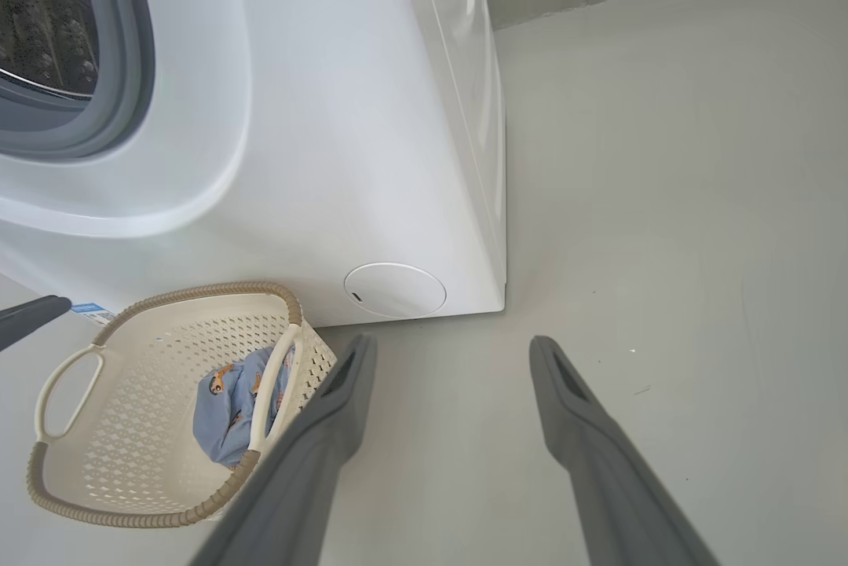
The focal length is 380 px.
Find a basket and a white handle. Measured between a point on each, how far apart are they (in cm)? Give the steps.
Basket: pixel (125, 472), depth ≈ 41.2 cm
White handle: pixel (45, 437), depth ≈ 35.8 cm
Gap in the image plane ≈ 7.2 cm
Depth gap = 41.2 − 35.8 = 5.4 cm
Straight-line distance = √(gap in the image plane² + depth gap²) = √(7.2² + 5.4²) = 9.0 cm
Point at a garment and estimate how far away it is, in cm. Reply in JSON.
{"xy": [226, 387], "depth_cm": 46.0}
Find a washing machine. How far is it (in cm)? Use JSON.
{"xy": [195, 142], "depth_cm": 28.1}
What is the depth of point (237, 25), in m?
0.20
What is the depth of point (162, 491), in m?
0.43
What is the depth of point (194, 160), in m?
0.29
